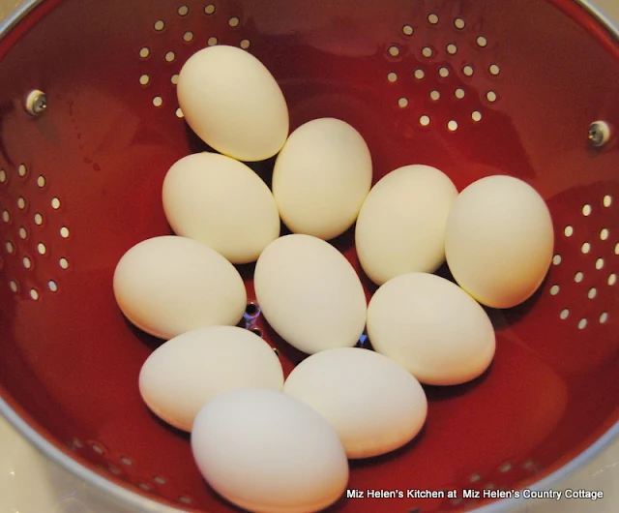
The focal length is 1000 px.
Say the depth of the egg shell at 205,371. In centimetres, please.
I'd say 40 cm.
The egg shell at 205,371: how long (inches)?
My estimate is 2 in.
